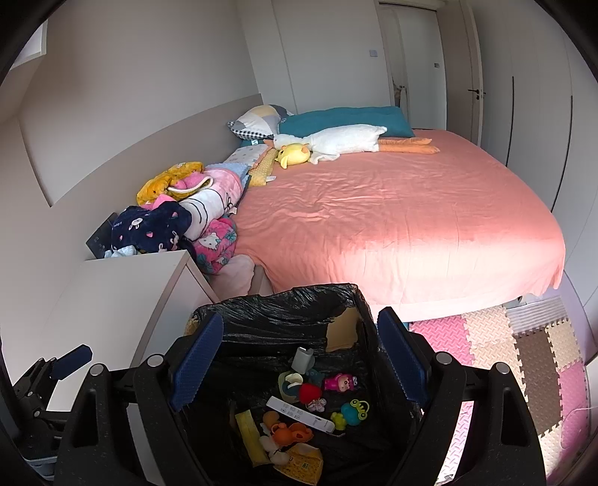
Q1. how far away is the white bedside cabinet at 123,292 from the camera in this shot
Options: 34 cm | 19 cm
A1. 34 cm

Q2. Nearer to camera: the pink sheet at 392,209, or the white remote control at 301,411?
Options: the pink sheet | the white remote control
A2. the white remote control

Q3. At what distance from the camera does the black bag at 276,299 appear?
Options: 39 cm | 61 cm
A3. 39 cm

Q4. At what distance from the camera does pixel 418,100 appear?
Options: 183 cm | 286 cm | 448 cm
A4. 286 cm

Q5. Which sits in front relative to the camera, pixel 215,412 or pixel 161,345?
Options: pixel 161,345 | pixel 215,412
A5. pixel 161,345

